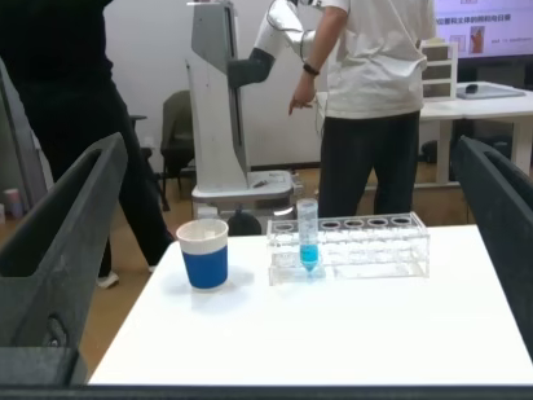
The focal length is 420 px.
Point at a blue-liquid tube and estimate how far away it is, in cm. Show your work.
Position in the image: (308, 205)
Opposite edges: (307, 199), (309, 271)
Size in the image = sqrt((309 - 307)^2 + (271 - 199)^2) = 72 px
Actual size: about 10.8 cm
Depth = focal length * actual size / size in the image = 420 * 10.8 / 72 = 63.0 cm
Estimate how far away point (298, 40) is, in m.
1.802
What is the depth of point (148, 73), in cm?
349.1
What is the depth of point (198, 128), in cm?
225.9
